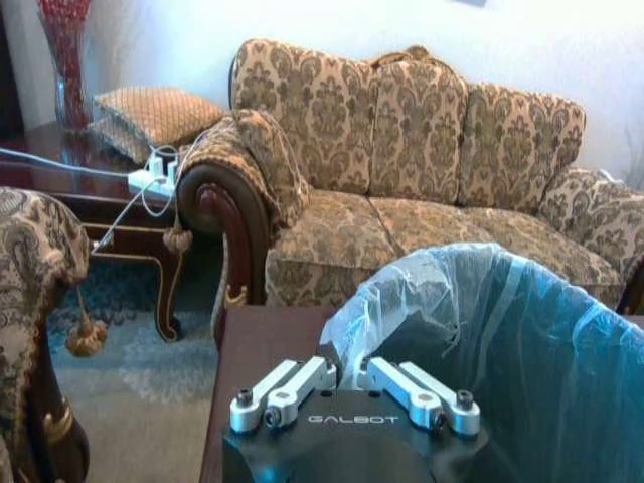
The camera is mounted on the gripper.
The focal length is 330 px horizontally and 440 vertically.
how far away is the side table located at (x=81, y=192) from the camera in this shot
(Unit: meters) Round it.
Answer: 1.19 m
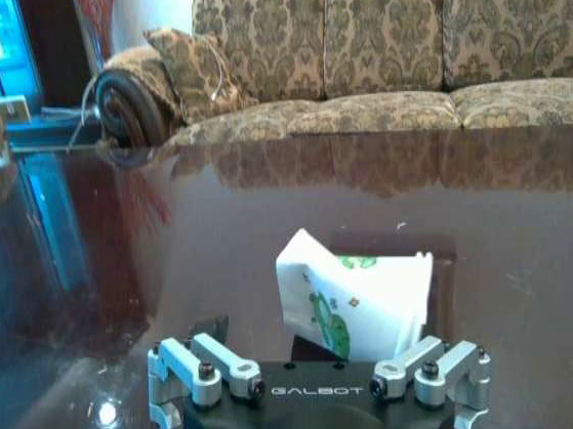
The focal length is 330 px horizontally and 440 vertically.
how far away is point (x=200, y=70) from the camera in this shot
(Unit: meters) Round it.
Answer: 1.45 m
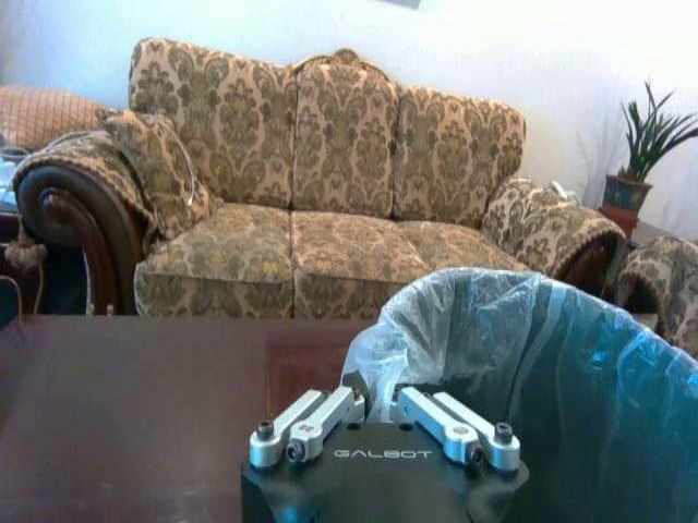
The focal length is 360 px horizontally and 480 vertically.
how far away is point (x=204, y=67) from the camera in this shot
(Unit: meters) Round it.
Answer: 1.58 m
